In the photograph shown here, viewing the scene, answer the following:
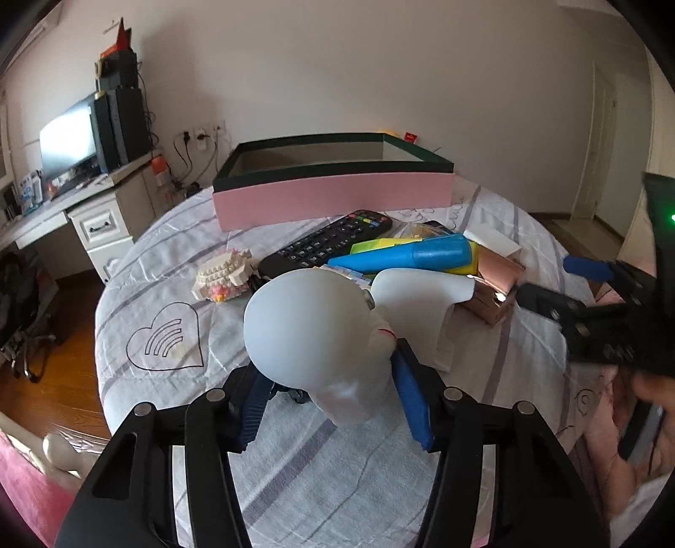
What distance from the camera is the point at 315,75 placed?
3.319ft

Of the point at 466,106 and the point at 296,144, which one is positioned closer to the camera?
the point at 296,144

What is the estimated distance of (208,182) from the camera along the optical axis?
1.237 meters

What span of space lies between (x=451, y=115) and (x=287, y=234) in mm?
1580

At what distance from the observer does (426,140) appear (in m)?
1.333

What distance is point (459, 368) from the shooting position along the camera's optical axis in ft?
0.432

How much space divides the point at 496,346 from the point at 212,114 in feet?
4.670

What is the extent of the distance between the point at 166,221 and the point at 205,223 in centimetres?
7.6

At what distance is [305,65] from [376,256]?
132.4 centimetres

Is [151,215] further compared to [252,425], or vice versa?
[151,215]

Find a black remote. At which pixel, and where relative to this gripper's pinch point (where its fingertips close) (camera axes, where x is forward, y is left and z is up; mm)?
[329,242], offset (91, 1, 65)

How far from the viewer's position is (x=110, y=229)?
0.740 metres

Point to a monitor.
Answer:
(68, 143)

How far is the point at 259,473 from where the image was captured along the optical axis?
0.298 ft

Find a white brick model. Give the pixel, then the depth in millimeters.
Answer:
(223,274), 173 millimeters

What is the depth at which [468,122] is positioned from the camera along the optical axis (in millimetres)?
1278

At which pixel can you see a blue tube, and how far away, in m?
[404,255], 0.144 m

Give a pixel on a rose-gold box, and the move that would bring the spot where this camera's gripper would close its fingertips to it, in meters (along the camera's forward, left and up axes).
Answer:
(493, 290), offset (0.012, -0.104, 0.026)

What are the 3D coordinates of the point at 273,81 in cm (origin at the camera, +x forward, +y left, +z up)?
(99.2, 28.4, 96.3)

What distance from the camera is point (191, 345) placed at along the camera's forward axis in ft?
0.488

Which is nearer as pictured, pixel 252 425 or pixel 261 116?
pixel 252 425

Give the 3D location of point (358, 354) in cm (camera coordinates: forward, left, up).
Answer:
(8.5, -0.9, -2.6)
